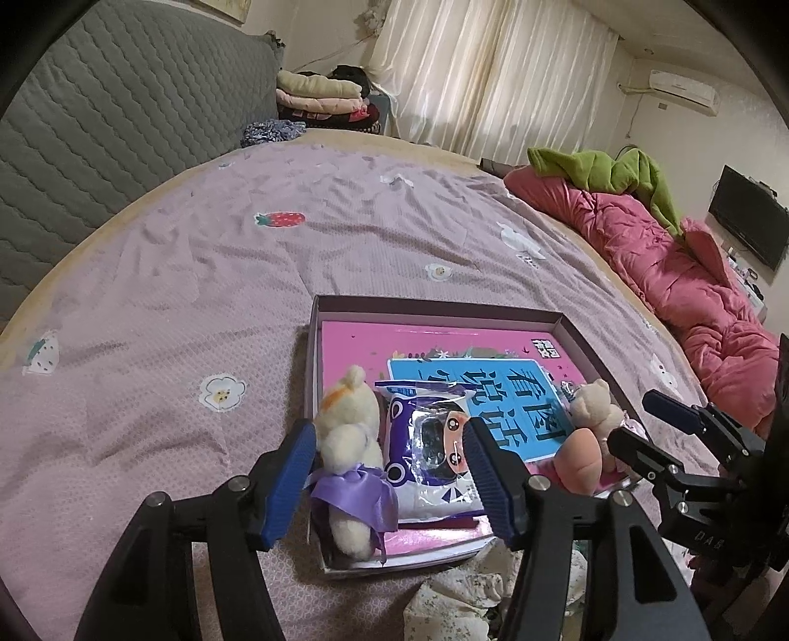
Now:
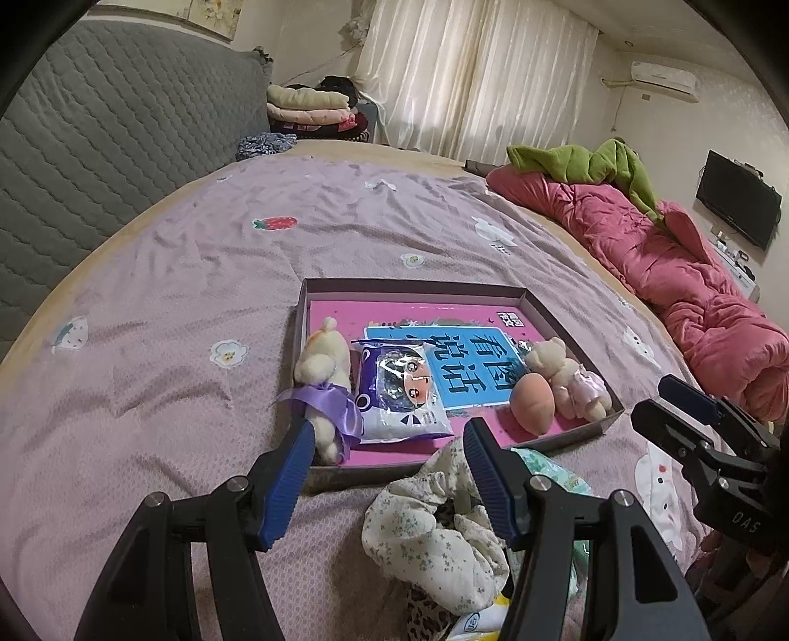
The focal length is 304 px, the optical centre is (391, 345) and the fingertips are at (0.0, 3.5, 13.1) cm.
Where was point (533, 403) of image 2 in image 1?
[582, 466]
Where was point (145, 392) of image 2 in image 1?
[124, 438]
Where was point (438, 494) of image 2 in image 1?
[492, 598]
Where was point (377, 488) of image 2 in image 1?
[415, 578]
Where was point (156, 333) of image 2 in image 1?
[137, 357]
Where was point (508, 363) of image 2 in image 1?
[547, 406]
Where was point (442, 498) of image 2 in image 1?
[496, 601]
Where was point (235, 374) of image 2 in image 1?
[231, 420]
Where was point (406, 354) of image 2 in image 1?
[445, 408]
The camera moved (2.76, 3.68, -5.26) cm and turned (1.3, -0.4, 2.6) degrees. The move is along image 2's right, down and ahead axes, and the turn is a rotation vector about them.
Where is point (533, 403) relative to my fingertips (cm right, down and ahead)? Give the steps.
In image 1: (582, 466)
Lens distortion: too large to triangulate
Depth ≈ 22.3 cm
Right of the camera ≈ 11.4 cm
Down from the camera ≈ 4.7 cm
From the fingertips = (right, down, depth) - fingertips = (11.4, 4.7, 22.3) - (0.0, 3.5, 13.1) = (11.4, 1.2, 9.2) cm
Between the fingers? no
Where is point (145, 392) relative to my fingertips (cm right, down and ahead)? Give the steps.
In image 1: (124, 438)
Lens distortion: too large to triangulate
Depth ≈ 19.5 cm
Right of the camera ≈ -21.1 cm
Down from the camera ≈ 4.1 cm
From the fingertips = (right, down, depth) - fingertips = (-21.1, 4.1, 19.5) - (0.0, 3.5, 13.1) = (-21.1, 0.6, 6.4) cm
Between the fingers? no
